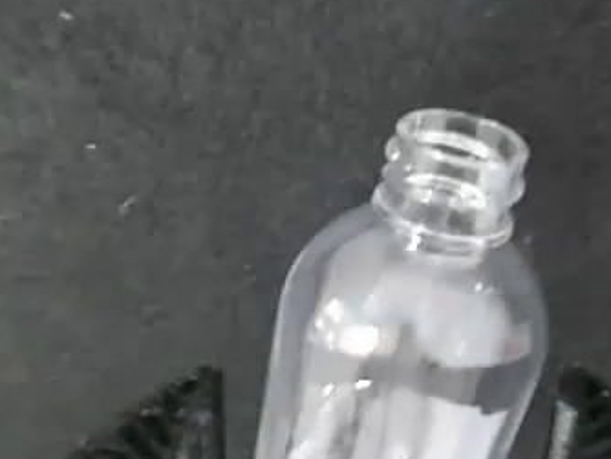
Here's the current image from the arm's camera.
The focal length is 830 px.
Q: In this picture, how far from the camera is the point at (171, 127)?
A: About 144mm.
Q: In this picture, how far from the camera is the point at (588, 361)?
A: About 156mm.
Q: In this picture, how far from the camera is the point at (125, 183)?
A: About 151mm.
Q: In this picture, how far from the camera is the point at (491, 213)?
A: About 120mm.
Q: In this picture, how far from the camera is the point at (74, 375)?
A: About 176mm.
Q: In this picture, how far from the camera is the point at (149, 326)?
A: About 166mm.
